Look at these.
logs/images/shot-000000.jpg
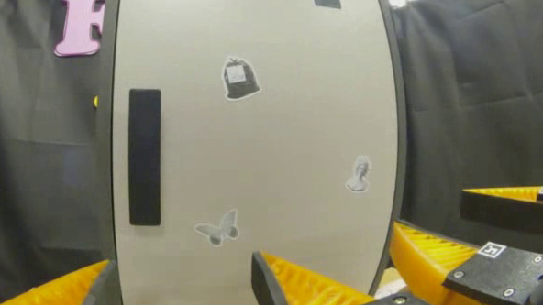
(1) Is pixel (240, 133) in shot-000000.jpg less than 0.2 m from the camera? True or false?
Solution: false
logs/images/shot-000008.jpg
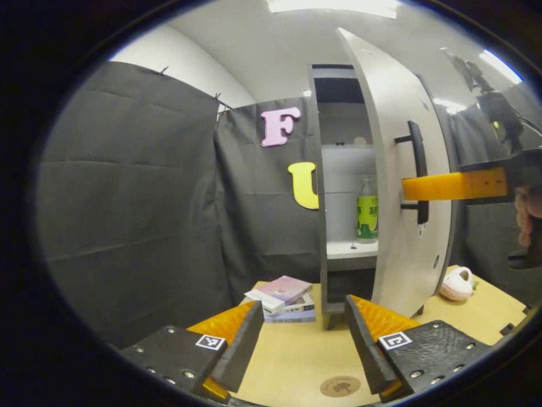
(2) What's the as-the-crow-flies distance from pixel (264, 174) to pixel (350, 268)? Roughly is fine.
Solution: 0.72 m
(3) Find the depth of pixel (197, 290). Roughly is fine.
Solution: 0.81 m
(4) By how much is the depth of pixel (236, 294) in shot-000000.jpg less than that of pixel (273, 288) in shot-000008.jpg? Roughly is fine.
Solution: 0.32 m
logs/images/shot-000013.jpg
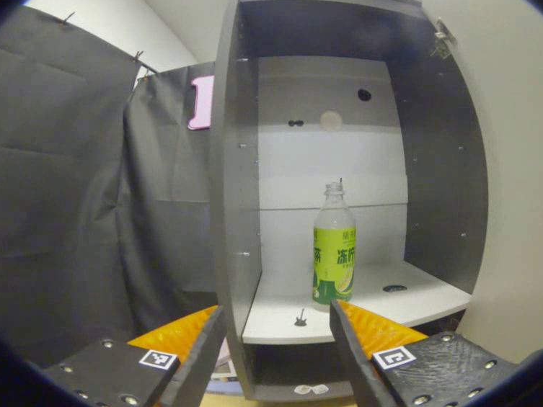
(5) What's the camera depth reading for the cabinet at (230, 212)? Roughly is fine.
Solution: 0.24 m
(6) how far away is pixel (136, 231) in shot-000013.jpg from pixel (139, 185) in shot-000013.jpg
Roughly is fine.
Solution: 0.20 m
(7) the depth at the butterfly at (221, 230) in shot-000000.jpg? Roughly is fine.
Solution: 0.30 m
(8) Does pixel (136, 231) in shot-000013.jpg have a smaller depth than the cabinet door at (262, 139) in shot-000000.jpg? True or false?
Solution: false
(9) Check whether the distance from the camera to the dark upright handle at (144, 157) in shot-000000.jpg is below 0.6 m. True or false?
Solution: true
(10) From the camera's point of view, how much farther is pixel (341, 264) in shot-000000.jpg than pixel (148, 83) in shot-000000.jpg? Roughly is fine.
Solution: 0.10 m
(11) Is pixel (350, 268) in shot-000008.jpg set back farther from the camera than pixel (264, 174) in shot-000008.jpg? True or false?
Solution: false
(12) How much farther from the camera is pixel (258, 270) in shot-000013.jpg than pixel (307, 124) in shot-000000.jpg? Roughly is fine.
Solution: 0.11 m
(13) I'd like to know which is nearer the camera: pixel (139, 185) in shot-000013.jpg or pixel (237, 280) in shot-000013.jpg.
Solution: pixel (237, 280) in shot-000013.jpg
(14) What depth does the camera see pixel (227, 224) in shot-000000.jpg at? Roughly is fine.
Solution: 0.30 m
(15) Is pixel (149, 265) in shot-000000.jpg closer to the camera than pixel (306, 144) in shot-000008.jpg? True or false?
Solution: true
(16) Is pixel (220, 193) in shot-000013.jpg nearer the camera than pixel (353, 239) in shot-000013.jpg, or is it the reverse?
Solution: pixel (220, 193) in shot-000013.jpg
